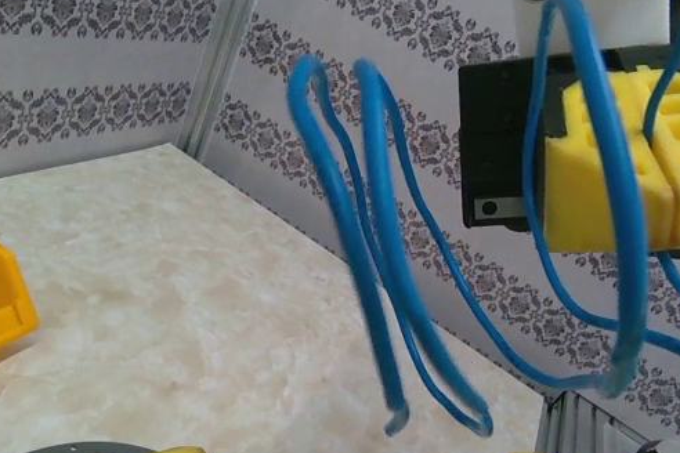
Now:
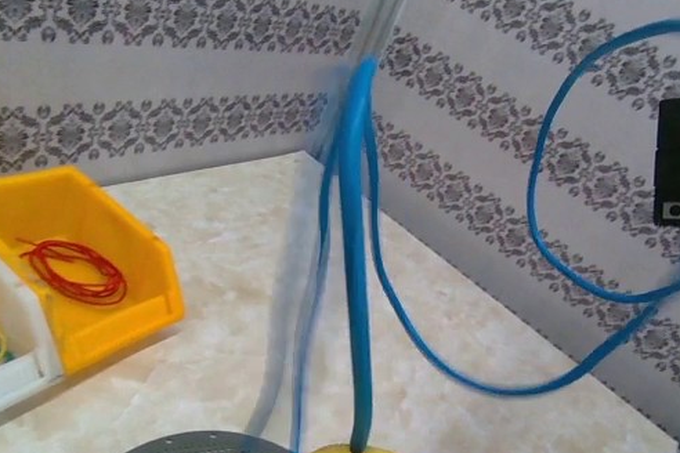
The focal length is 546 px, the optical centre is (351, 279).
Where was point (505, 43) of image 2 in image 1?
[362, 29]
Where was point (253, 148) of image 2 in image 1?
[111, 143]
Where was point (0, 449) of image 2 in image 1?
out of view
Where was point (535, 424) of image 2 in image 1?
[415, 396]
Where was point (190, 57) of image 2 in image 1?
[24, 45]
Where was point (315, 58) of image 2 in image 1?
[171, 46]
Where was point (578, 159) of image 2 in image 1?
[438, 140]
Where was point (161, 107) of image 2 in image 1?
out of view
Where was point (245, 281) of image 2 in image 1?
[109, 282]
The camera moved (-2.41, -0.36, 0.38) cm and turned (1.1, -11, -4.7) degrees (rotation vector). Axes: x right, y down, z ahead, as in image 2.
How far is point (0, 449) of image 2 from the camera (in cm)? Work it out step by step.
Match in image 1: out of view, so can't triangulate
Depth by eye ~ 37.6 cm
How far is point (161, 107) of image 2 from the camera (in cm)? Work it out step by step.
Match in image 1: out of view, so can't triangulate
Depth by eye ~ 64.1 cm
